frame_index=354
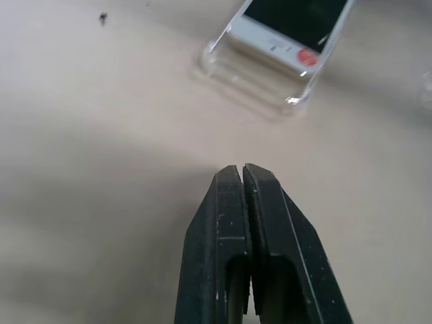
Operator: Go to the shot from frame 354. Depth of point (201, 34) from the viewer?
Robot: 137 mm.
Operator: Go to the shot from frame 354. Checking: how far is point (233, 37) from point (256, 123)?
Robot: 46 mm.
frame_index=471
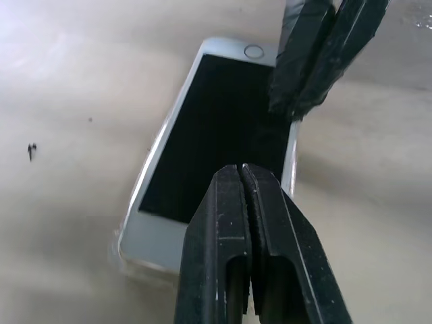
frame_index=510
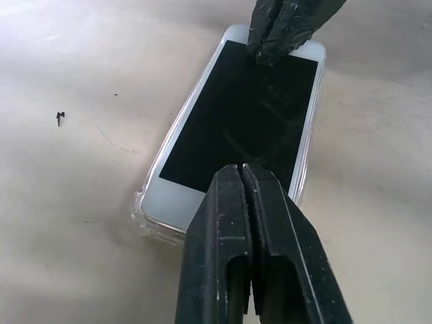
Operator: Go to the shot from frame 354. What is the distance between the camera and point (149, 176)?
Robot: 103 mm.
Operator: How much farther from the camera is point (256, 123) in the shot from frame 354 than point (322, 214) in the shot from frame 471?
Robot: 27 mm.
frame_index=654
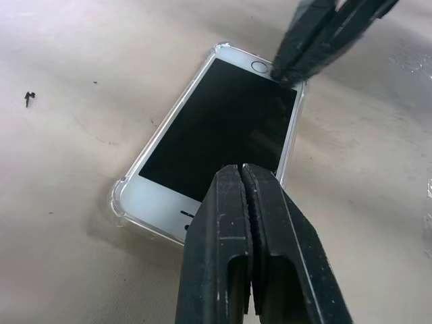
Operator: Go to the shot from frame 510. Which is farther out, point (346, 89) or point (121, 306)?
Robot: Point (346, 89).
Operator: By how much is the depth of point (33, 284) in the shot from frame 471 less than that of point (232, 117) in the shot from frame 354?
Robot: 34 mm.
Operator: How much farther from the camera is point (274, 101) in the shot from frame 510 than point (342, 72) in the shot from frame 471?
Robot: 26 mm.
